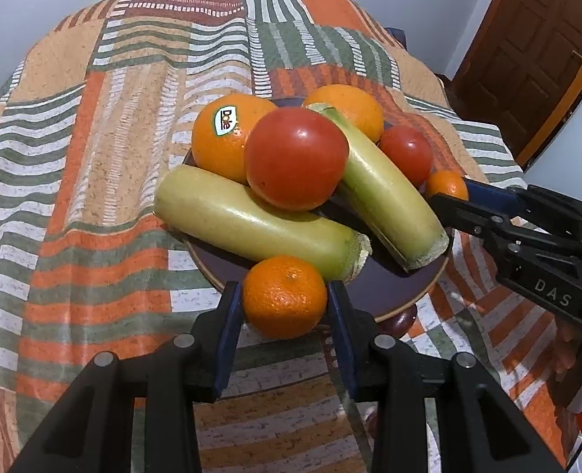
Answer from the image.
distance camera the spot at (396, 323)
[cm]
14.3

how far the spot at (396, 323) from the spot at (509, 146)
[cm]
199.5

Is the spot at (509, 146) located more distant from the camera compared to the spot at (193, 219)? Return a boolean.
True

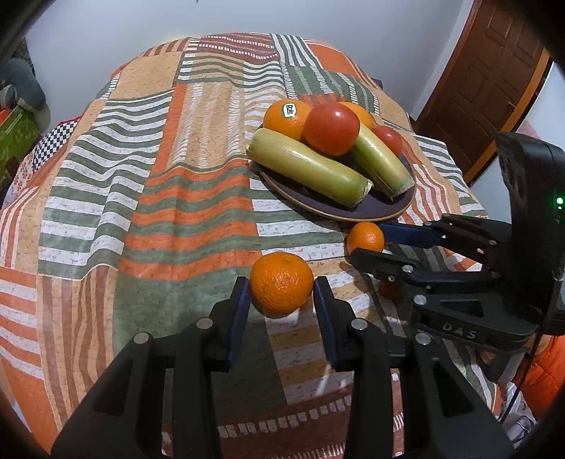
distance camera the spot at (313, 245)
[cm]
17.5

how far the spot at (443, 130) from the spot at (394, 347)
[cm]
221.9

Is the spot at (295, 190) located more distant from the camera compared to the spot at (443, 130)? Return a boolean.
False

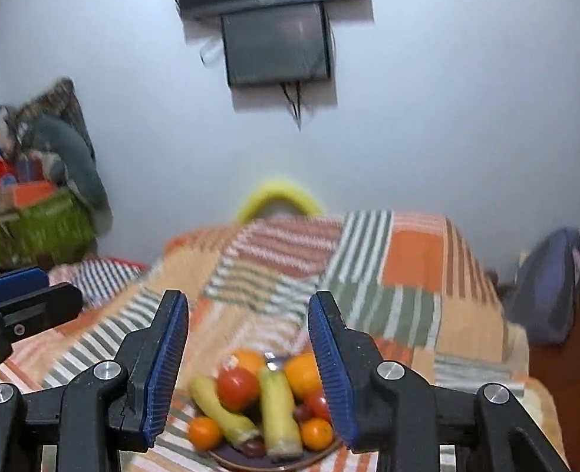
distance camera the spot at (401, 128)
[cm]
130.7

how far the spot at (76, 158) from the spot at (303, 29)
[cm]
115.3

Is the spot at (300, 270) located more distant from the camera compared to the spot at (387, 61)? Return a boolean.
False

